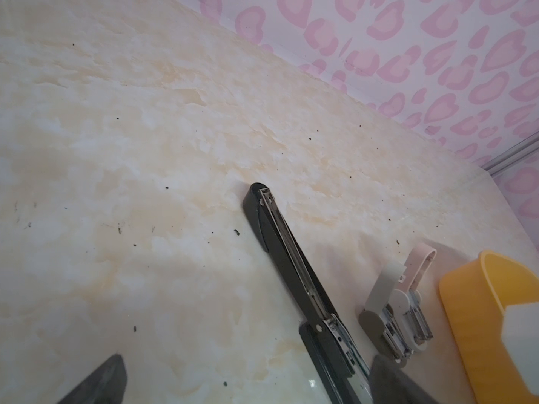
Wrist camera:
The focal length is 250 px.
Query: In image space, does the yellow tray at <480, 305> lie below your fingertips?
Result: no
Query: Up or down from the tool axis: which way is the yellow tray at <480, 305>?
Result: down
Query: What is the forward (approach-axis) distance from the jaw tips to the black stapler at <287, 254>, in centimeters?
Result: 14.2 cm
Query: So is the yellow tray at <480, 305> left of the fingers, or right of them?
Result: right
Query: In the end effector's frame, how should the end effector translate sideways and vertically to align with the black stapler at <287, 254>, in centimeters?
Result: right: 4.3 cm and down: 4.4 cm
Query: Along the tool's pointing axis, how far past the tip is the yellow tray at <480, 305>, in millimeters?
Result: 163 mm
